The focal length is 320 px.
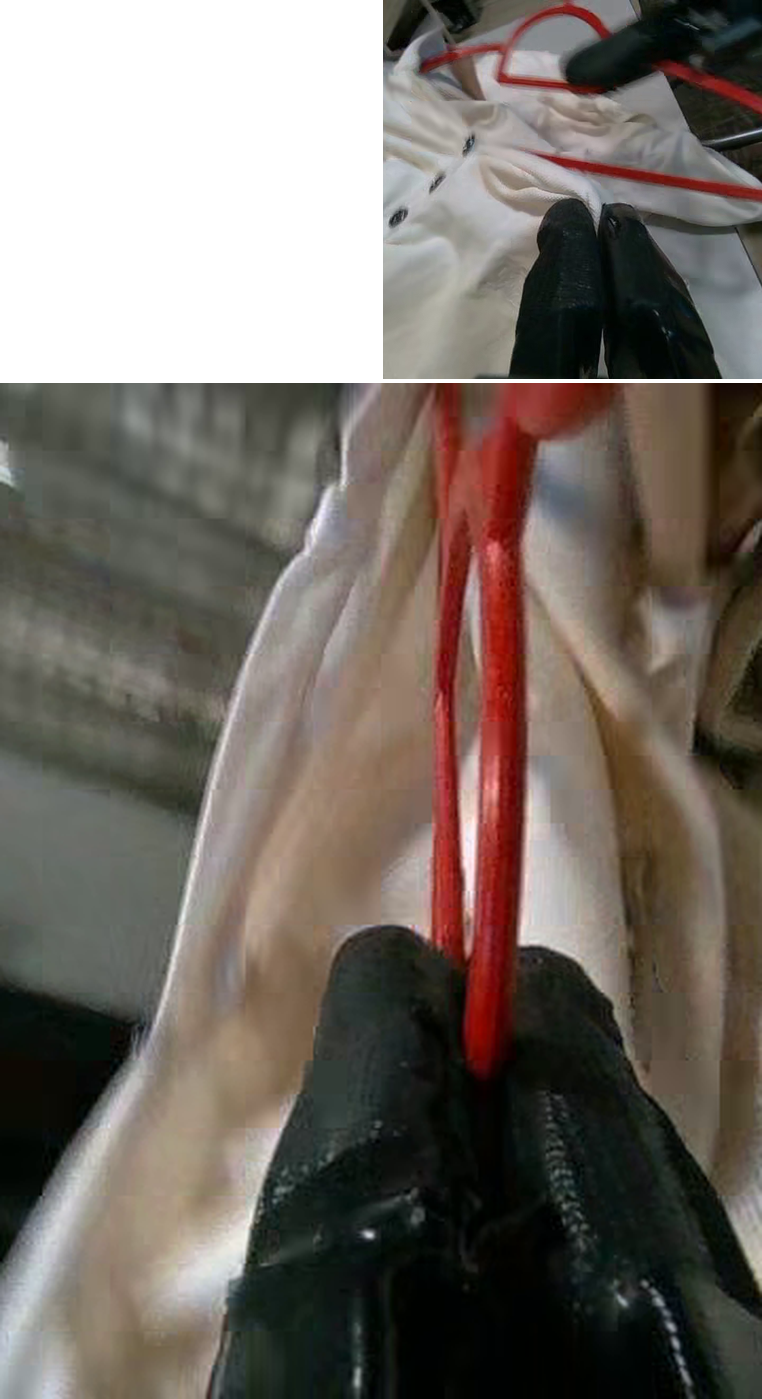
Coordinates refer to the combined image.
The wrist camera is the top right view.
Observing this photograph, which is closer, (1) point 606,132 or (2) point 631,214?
(2) point 631,214

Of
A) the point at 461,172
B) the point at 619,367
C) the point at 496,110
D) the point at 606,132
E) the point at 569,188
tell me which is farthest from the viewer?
the point at 606,132

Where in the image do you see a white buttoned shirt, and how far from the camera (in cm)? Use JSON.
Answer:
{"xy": [429, 238], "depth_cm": 13.1}

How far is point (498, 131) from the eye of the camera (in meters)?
0.205

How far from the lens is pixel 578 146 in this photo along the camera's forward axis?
307 mm

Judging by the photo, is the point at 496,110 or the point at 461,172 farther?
the point at 496,110

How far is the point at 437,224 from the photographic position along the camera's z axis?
0.425ft

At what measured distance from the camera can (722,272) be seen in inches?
9.10

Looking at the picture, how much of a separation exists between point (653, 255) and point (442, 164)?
14.9 cm

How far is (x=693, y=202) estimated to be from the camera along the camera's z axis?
0.240m

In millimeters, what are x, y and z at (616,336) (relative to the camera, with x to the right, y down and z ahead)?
(8, 29, 61)

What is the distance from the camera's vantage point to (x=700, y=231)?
9.81 inches

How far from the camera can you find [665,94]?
0.348 m

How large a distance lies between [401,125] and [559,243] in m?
0.182

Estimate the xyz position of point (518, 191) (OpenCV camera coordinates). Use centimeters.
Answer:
(-1.9, 0.1, 11.0)

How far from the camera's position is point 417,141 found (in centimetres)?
19.9

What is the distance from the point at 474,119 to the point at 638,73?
0.343 ft

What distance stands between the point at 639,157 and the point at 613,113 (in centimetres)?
5.7
